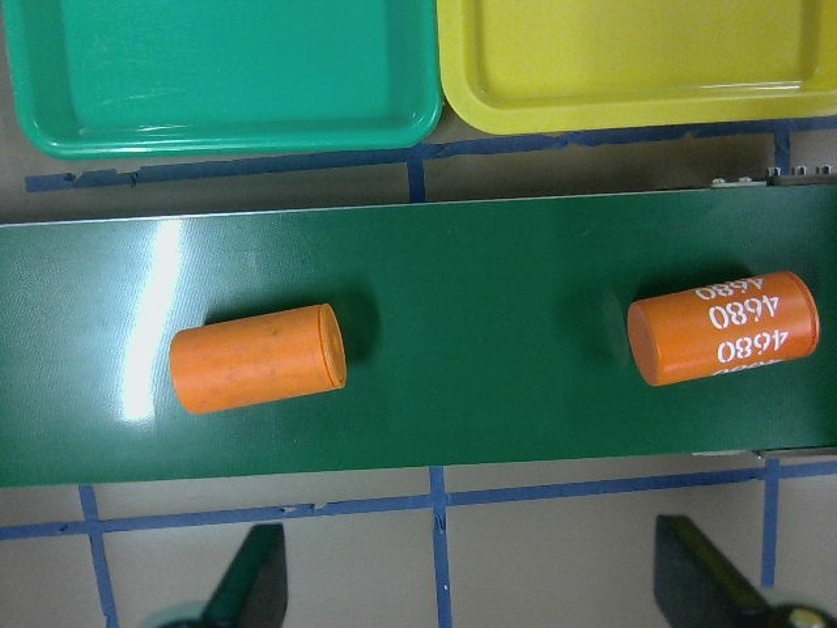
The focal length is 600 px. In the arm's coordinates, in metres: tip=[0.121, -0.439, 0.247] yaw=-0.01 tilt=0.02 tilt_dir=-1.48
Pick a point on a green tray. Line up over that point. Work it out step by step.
Green tray: at (120, 77)
Where the gripper would land: (443, 380)
Gap right in the picture ≈ -0.194 m
Gap up in the picture ≈ 0.183 m
Picture right, in the arm's axes = (cos(yaw), sin(yaw)) = (cos(-0.01), sin(-0.01)) = (1.000, -0.010)
Picture up, in the arm's axes = (-sin(yaw), cos(yaw)) = (0.010, 1.000)
Move = gap right · picture right + gap up · picture up = -0.194 · (1.000, -0.010) + 0.183 · (0.010, 1.000) = (-0.192, 0.185) m
Goal = tip + move = (0.121, -0.439) + (-0.192, 0.185) = (-0.071, -0.254) m
Length of the move = √((-0.192)² + 0.185²) = 0.267 m
Lined up before the move (within 0.02 m)? 0.267 ≥ 0.02, so no
